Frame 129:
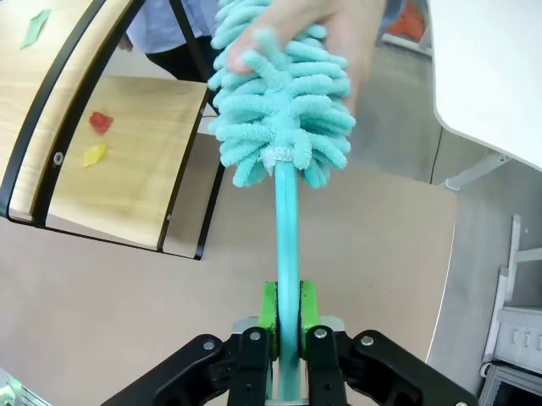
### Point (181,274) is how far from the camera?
About 0.474 m.

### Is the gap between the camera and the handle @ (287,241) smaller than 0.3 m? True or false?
True

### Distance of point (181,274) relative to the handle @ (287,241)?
Around 0.385 m.

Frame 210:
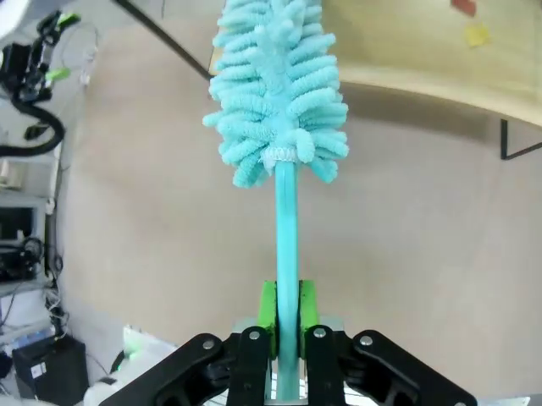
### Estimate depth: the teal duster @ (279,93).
The teal duster @ (279,93) sits about 0.129 m away.

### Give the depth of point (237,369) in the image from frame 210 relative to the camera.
Depth: 0.086 m.

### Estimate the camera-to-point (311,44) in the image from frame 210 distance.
Estimated at 0.127 m.

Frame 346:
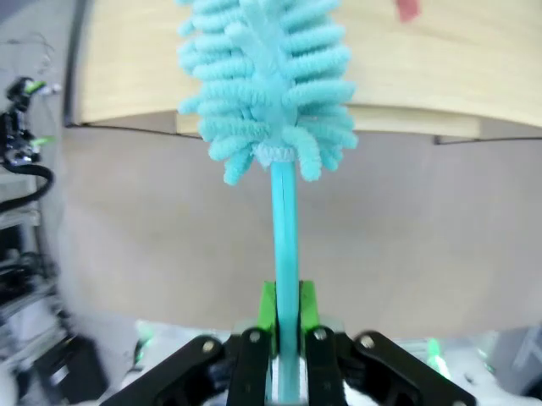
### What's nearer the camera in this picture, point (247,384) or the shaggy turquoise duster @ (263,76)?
It looks like point (247,384) is nearer.

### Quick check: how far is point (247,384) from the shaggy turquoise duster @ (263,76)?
About 0.105 m.

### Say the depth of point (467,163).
It's about 0.445 m away.

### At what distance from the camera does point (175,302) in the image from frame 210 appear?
Maybe 0.525 m.

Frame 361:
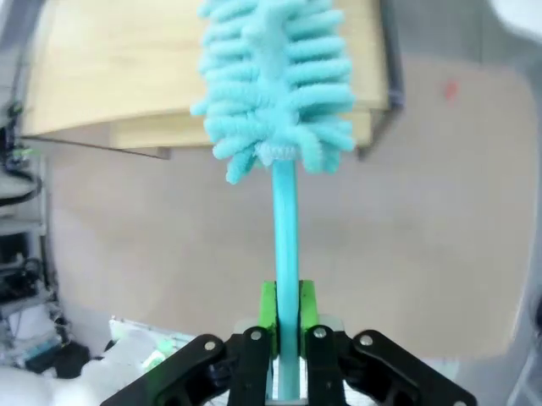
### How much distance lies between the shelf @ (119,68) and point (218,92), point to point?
roughly 0.232 m

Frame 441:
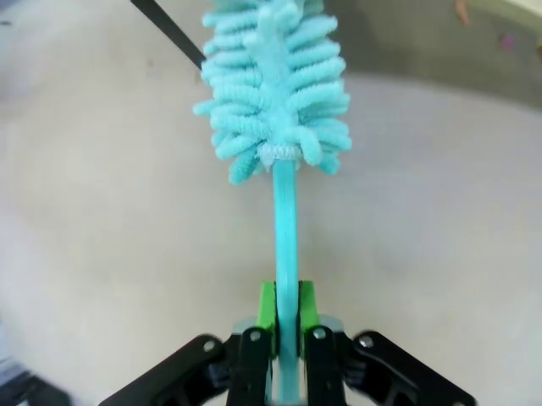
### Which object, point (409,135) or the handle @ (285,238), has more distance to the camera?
Point (409,135) is farther.

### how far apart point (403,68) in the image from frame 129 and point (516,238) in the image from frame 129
It's about 0.958 m.

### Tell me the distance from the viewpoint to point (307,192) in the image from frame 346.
Roughly 0.527 m from the viewpoint.

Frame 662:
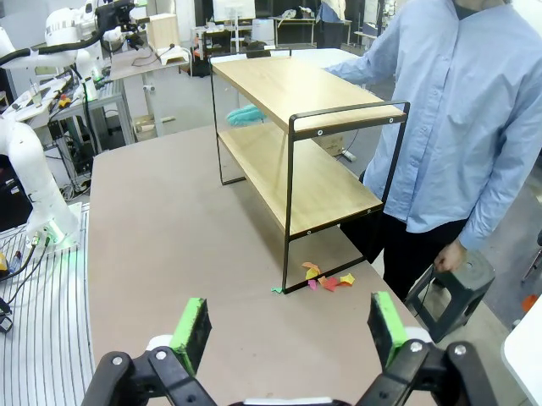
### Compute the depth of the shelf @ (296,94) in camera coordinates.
Estimated at 0.461 m.

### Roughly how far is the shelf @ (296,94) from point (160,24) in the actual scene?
Looks like 2.325 m.

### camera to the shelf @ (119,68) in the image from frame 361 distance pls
The camera is 0.280 m from the shelf @ (119,68) in the image from frame 361.

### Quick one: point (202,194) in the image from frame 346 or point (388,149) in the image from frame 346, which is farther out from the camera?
Point (202,194) in the image from frame 346, by depth.

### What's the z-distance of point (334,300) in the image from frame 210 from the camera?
The camera is 0.426 m from point (334,300) in the image from frame 210.

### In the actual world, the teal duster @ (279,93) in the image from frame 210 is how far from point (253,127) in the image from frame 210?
It's about 0.019 m.

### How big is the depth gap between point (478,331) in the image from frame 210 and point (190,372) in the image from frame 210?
Depth difference is 0.261 m.

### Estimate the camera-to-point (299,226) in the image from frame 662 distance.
Maybe 0.486 m.

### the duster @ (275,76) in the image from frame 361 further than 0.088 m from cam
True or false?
True

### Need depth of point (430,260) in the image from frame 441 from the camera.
Roughly 0.229 m from the viewpoint.

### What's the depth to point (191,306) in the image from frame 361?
That's 0.669 m.

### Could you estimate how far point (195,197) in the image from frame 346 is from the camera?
Around 0.585 m.

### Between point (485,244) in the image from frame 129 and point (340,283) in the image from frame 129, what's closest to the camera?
The closer one is point (340,283) in the image from frame 129.

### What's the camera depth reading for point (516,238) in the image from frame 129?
1.081 m or so.

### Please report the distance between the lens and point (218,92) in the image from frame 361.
0.121 m or so.

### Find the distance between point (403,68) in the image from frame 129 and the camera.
1.250 m from the camera.

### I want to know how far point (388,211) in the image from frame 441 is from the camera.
Maybe 0.237 m.

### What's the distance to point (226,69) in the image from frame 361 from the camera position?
Around 0.121 m.

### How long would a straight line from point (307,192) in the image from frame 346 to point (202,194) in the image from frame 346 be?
Best guess: 0.199 m.

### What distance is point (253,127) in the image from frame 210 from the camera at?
Its depth is about 0.128 m.

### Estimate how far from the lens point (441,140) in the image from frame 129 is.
Close to 1.177 m.

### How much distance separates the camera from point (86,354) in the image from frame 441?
Depth: 0.339 m.

